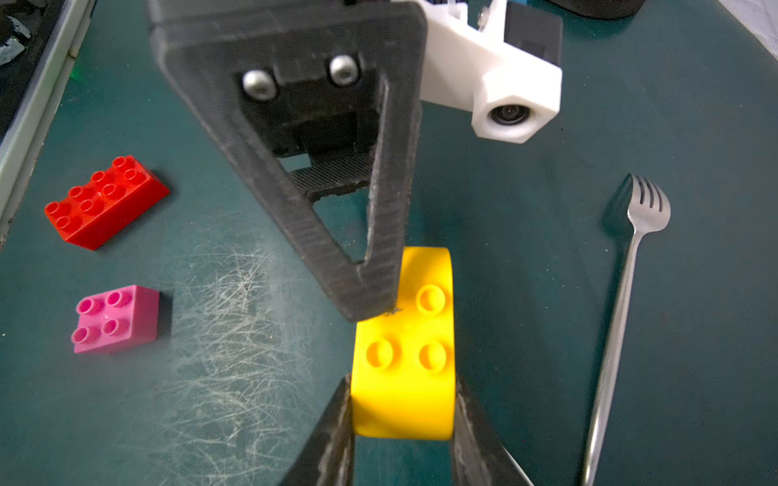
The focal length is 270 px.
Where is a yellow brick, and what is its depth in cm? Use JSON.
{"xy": [403, 375], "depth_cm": 8.4}
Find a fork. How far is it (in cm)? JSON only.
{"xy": [649, 205], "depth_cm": 20.6}
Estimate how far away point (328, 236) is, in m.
0.075
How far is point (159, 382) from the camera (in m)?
0.171
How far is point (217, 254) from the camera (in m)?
0.203
